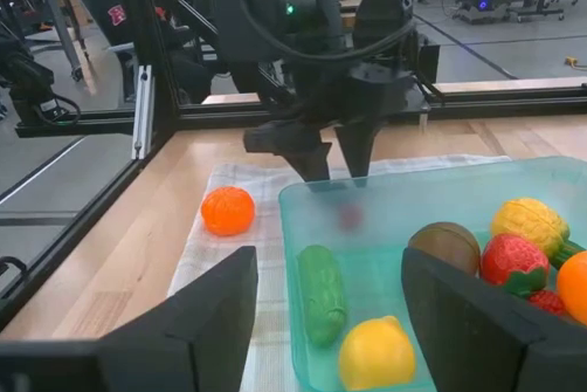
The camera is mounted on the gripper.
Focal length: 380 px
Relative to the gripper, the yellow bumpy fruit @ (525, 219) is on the right.
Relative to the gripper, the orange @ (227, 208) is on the left.
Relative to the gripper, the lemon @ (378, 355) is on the right.
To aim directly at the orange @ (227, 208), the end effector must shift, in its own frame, down.
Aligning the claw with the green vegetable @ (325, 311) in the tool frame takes 1 centimetre right and 10 centimetres down.
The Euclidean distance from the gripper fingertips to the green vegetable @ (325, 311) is 15 centimetres.
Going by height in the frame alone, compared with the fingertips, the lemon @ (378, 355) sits lower.
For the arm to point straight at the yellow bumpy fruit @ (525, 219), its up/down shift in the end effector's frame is 6 centimetres down.
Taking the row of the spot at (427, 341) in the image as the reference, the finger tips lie above it.
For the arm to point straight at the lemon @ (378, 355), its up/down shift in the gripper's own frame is 9 centimetres down.
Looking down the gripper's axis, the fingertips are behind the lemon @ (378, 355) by 7 centimetres.
